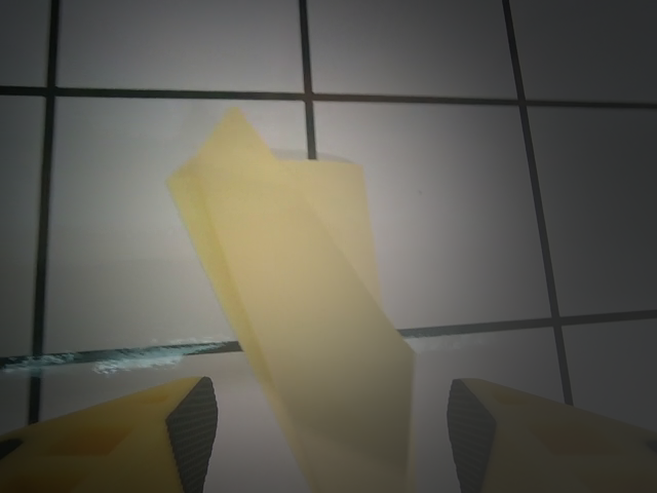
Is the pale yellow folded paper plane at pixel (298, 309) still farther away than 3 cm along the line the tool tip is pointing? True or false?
true

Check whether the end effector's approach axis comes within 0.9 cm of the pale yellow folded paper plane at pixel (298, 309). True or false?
false

